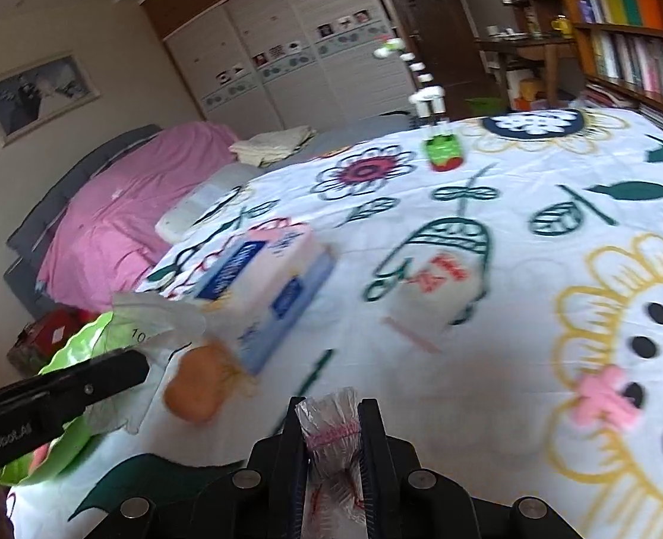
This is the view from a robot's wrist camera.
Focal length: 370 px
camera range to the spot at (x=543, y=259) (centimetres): 23.3
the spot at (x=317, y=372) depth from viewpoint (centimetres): 23.7
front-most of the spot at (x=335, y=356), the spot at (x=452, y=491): spot at (x=452, y=491)
